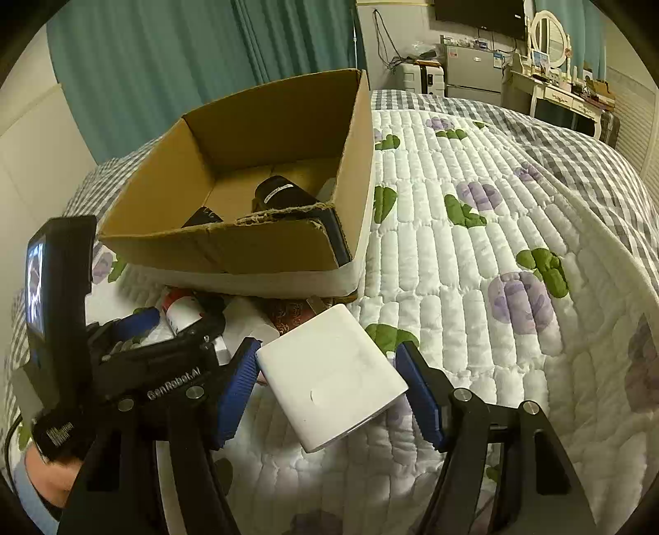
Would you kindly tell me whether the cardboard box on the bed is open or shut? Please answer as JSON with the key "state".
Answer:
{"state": "open"}
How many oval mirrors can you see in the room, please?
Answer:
There is one oval mirror.
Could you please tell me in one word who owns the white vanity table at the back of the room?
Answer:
Unknown
Quick one: depth of the quilted bed at pixel (474, 255) in millimetres? Reply in plain English.
Answer:
The photo places the quilted bed at pixel (474, 255) at a depth of 167 millimetres.
